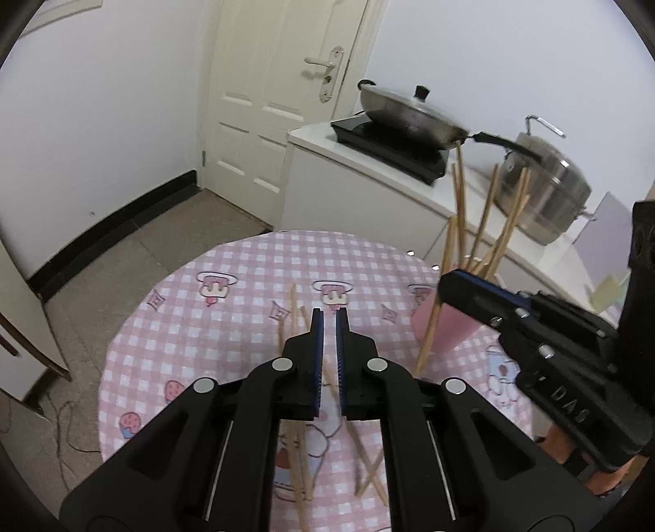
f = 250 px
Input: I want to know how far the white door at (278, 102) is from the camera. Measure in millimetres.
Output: Maybe 1003 mm.
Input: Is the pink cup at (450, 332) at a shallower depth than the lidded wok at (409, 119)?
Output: yep
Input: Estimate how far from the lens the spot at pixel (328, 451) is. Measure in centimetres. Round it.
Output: Somewhere near 19 cm.
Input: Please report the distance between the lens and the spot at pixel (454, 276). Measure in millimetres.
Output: About 119 mm.
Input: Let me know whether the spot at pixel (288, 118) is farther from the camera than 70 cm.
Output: yep
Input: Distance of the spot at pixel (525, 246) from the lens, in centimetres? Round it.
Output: Roughly 47 cm from the viewpoint.
